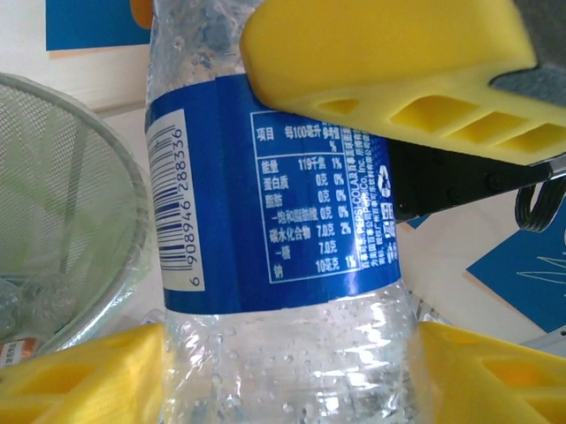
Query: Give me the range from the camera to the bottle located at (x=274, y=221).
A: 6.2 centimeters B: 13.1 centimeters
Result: A
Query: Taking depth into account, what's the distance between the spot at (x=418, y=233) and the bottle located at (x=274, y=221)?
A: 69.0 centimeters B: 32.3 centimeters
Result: A
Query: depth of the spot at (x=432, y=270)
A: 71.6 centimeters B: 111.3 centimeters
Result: A
